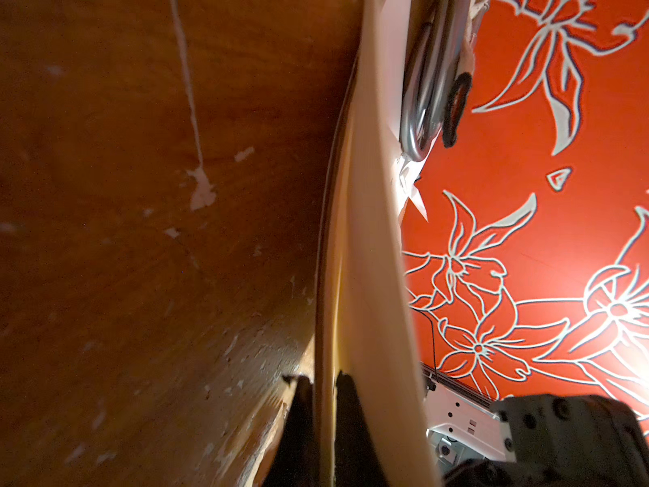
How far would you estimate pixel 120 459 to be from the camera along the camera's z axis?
0.289 ft

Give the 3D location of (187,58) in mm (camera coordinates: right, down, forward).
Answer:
(-34, -43, 65)

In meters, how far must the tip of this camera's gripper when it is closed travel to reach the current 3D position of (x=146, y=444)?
0.06

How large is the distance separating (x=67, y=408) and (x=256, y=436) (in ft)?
0.55

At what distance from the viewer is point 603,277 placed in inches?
22.80

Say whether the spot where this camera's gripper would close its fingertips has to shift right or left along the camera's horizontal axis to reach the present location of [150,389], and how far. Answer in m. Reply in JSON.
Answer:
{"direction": "left", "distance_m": 0.055}

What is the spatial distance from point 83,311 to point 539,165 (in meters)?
0.71

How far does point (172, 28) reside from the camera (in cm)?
6.0

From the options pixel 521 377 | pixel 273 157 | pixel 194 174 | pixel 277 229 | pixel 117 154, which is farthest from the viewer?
pixel 521 377

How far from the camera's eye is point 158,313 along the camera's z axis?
83mm

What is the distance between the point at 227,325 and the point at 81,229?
7.4 cm

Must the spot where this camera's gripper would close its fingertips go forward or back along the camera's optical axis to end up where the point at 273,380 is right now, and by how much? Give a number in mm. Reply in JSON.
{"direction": "forward", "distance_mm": 99}

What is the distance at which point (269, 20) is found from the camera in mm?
85

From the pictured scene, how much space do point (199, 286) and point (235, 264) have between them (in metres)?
0.02

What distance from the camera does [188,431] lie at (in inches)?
4.68

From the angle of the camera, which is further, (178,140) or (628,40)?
(628,40)

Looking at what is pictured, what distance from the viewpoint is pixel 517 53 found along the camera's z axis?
51.4 centimetres

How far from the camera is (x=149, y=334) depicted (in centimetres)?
8.3

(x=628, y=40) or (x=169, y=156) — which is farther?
(x=628, y=40)

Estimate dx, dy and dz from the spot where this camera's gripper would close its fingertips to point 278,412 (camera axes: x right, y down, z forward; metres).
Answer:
(-0.035, 0.085, 0.137)

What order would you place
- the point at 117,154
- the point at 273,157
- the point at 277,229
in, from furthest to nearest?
the point at 277,229 → the point at 273,157 → the point at 117,154

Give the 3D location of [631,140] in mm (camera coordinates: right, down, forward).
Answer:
(530, -167, 488)

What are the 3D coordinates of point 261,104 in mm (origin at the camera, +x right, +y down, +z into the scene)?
(-22, -46, 94)

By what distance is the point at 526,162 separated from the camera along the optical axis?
56.7 cm

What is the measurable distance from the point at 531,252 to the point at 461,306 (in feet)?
0.68

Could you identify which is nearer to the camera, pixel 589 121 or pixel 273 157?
pixel 273 157
